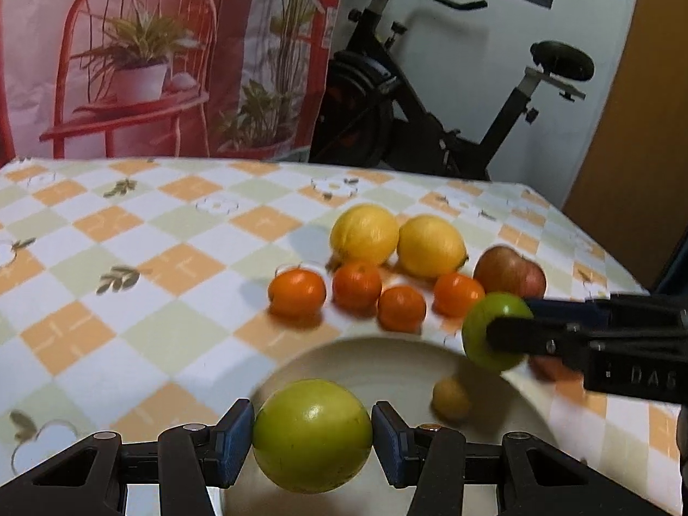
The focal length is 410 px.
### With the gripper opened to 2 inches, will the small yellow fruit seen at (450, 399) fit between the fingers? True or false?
true

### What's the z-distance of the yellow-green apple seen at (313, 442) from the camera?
around 5.2 inches

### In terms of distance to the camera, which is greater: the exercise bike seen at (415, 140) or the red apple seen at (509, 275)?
the exercise bike

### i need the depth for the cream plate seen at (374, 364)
around 10.1 inches

